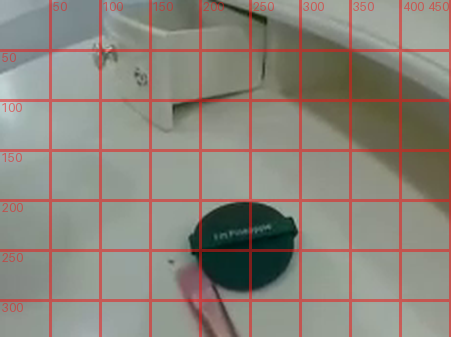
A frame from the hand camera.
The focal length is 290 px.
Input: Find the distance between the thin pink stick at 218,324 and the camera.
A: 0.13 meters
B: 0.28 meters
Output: A: 0.13 meters
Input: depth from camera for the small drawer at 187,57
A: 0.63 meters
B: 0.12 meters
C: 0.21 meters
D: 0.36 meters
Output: C: 0.21 meters
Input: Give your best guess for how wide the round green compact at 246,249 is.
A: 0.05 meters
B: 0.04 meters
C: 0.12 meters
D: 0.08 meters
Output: A: 0.05 meters
